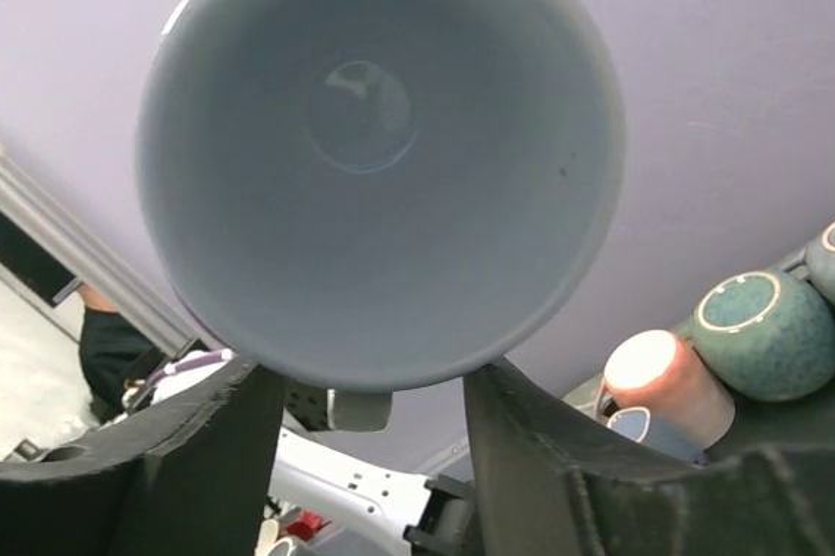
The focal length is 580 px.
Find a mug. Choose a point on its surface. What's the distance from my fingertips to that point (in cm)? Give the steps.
Where the fingertips would meet: at (371, 350), depth ≈ 14.9 cm
Mug: at (765, 332), depth ≈ 46.8 cm
Ahead = object depth - fingertip depth = 46.8 - 14.9 = 31.9 cm
Right of the fingertips ≈ 31.1 cm
Down from the fingertips ≈ 2.5 cm
Distance = √(ahead² + right² + down²) = √(31.9² + 31.1² + 2.5²) = 44.6 cm
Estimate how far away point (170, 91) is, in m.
0.095
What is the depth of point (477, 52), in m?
0.104
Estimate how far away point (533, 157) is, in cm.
10.8
